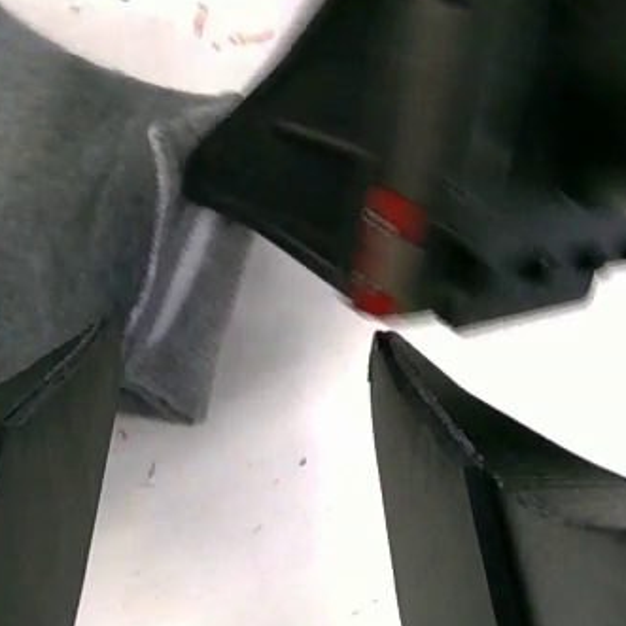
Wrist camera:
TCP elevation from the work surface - 61mm.
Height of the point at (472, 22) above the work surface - 118mm.
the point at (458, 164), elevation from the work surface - 115mm.
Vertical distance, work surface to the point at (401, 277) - 105mm.
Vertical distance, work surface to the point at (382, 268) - 102mm.
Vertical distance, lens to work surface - 196mm.
